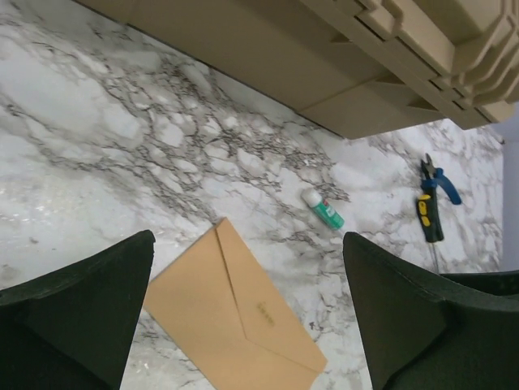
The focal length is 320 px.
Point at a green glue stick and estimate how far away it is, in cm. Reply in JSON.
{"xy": [319, 205], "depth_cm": 38.0}
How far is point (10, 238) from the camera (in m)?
0.22
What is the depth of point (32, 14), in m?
0.24
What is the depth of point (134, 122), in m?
0.28
